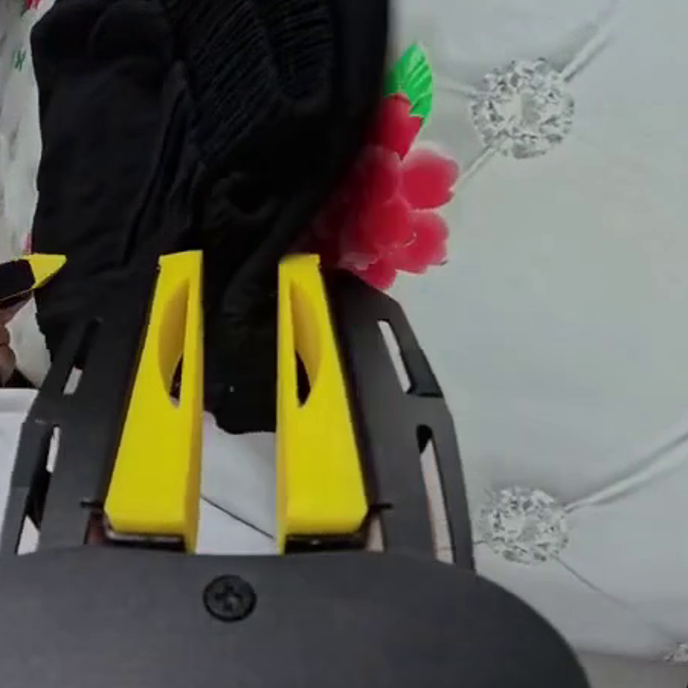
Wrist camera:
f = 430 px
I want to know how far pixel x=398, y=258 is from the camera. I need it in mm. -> ~145 millimeters
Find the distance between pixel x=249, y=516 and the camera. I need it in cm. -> ~20.6 centimeters
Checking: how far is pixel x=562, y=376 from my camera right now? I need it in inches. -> ~4.8 inches
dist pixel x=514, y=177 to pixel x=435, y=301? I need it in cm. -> ~4.5 centimeters
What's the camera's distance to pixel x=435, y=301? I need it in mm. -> ~140 millimeters
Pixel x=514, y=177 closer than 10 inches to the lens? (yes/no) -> yes
